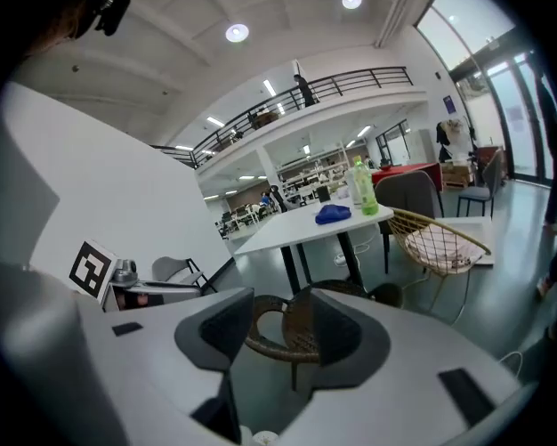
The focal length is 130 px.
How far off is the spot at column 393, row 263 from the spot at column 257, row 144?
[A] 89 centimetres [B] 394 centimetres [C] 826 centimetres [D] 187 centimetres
[B] 394 centimetres
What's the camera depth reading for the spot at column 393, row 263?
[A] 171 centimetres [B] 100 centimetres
[B] 100 centimetres
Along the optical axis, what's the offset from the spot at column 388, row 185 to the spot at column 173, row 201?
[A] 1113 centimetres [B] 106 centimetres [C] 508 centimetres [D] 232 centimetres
[B] 106 centimetres
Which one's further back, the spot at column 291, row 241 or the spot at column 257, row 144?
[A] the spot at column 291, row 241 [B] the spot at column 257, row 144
[B] the spot at column 257, row 144
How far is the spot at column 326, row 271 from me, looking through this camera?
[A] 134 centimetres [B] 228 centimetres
[A] 134 centimetres
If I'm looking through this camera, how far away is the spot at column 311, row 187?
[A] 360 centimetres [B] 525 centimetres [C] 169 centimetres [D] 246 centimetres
[A] 360 centimetres
